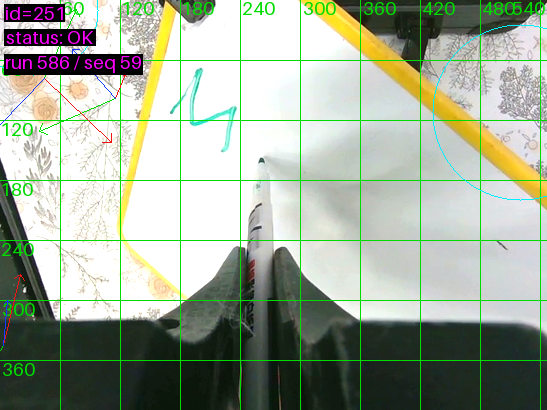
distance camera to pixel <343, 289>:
21 cm
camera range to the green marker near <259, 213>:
15 cm
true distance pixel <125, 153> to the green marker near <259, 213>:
27 cm
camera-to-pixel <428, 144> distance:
14 cm
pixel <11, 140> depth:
37 cm
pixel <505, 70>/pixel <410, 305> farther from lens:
pixel <505, 70>
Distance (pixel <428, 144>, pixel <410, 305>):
9 cm
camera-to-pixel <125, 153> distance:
37 cm
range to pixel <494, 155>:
13 cm
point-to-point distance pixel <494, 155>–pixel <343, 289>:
11 cm
